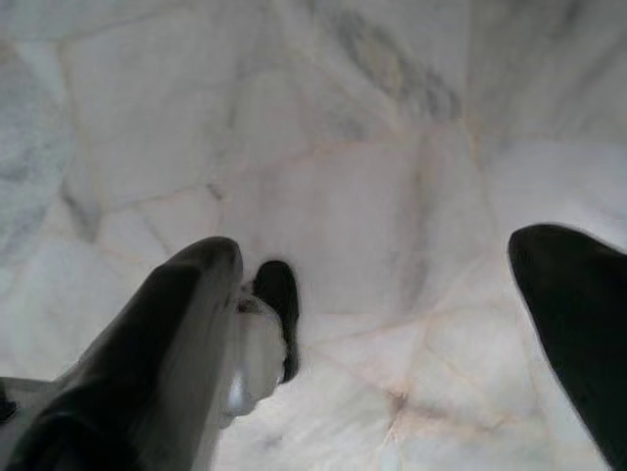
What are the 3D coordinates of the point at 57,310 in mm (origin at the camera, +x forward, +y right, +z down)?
(664, -435, 134)

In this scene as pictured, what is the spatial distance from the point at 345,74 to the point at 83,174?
18.50 inches

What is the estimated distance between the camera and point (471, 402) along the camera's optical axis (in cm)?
62.6

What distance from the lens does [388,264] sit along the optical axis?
632mm

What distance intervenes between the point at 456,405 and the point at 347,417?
17.4cm

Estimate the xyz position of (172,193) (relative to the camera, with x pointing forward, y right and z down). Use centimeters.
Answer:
(65.5, -23.5, -6.3)

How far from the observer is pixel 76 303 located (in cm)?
66.3

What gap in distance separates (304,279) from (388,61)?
37.9 cm

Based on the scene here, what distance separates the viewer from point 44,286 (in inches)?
26.22

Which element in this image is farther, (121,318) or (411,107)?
(411,107)

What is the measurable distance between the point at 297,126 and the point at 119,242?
0.355 metres

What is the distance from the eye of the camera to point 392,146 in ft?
2.087

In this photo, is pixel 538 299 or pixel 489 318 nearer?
pixel 538 299

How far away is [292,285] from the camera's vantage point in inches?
24.65

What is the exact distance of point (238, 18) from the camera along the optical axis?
65.7 centimetres

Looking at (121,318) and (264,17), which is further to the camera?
(264,17)

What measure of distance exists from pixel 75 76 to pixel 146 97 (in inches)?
5.37

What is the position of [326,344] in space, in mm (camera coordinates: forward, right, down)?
(632, 20, 181)

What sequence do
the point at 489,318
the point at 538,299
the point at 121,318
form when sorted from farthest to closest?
the point at 489,318 > the point at 538,299 > the point at 121,318

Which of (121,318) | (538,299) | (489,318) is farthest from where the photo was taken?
(489,318)

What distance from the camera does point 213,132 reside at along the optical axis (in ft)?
2.138

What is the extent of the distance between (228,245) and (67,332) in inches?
27.98

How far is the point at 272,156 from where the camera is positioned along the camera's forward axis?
0.643 m
